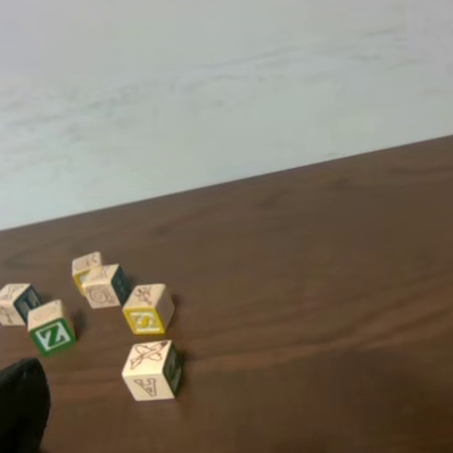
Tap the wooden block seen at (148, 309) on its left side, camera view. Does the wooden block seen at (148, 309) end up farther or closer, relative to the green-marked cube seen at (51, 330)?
Farther.
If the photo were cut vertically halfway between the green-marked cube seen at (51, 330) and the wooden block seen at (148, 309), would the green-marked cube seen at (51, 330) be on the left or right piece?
Left.
